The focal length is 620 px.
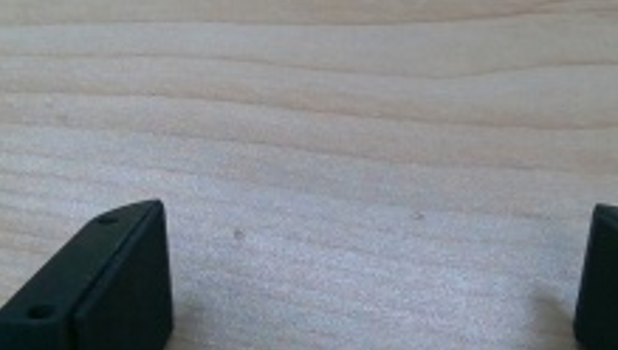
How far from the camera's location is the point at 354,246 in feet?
0.36

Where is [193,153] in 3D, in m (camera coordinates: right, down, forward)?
(-0.023, -0.004, 0.122)

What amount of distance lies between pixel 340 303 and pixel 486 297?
0.03m

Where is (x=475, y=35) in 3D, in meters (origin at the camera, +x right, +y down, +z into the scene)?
(0.037, -0.031, 0.138)

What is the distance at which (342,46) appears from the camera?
0.449 feet

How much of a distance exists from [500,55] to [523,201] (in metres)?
0.04

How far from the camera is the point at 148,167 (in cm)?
12.1

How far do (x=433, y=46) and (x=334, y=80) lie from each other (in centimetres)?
2.4

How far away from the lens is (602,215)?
8.5cm

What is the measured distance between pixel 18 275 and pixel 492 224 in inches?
3.39

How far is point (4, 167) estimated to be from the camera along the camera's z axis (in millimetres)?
121

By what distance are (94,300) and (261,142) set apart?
0.06m

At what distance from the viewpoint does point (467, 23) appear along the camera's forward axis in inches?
5.52

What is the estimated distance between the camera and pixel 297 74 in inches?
5.22

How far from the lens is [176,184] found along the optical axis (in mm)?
118

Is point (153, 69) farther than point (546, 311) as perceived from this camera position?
Yes

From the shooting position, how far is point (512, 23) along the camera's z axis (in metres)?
0.14

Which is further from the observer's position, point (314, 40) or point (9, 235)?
point (314, 40)

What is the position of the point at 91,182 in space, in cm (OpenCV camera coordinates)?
(-4.2, 0.1, 11.9)

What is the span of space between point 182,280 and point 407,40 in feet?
0.24
